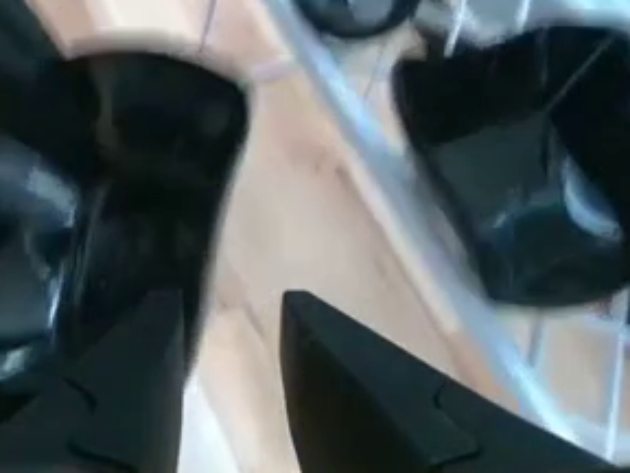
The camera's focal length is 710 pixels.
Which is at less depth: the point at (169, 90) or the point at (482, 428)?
The point at (482, 428)

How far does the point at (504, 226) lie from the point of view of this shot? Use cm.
24.0 cm

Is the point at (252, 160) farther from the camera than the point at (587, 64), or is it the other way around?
The point at (252, 160)

